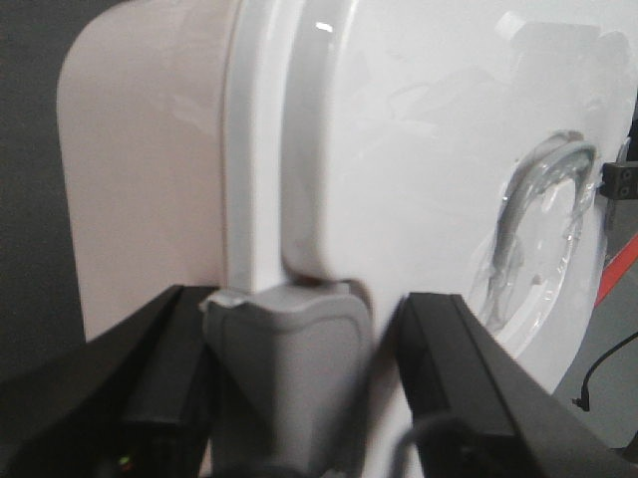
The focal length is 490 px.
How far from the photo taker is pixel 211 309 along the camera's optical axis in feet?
0.29

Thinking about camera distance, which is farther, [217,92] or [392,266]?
[392,266]

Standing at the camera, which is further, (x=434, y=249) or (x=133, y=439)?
(x=434, y=249)

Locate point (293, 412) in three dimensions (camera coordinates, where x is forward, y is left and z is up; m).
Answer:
(0.089, 0.003, -0.035)

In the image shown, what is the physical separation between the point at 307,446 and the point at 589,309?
0.27 metres

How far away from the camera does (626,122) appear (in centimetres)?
23.9

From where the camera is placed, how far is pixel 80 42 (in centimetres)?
11.8

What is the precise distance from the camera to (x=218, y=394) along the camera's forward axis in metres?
0.09

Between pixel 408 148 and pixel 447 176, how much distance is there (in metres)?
0.02

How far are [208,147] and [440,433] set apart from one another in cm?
6.2

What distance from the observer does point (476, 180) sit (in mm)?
136

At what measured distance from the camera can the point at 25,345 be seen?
27.9 centimetres

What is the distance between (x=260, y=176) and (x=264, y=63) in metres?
0.02

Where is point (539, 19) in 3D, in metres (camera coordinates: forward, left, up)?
(0.135, -0.063, 0.054)

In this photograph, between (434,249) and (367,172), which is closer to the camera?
(367,172)

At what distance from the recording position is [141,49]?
0.10 meters

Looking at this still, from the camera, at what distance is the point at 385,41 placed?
91 mm
